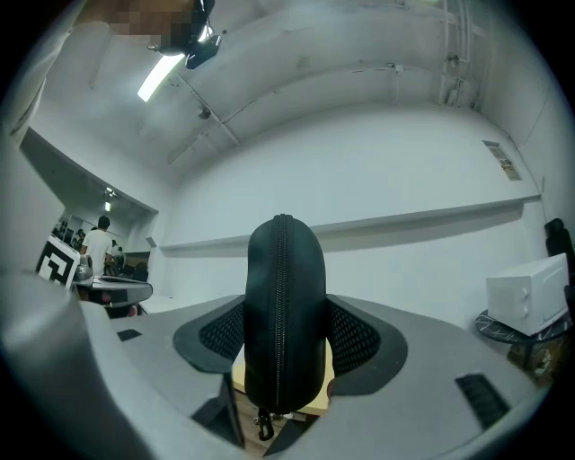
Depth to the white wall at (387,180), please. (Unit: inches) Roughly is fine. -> About 32 in.
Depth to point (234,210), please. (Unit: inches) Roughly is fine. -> About 52 in.
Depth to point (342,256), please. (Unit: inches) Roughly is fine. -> About 37 in.
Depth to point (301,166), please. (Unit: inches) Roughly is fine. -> About 46 in.
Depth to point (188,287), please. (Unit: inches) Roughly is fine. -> About 58 in.
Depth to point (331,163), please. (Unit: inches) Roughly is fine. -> About 42 in.
